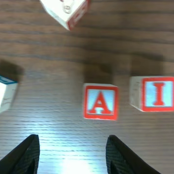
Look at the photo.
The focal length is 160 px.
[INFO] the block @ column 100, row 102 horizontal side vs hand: Right.
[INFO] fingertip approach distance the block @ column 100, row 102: 0.045 m.
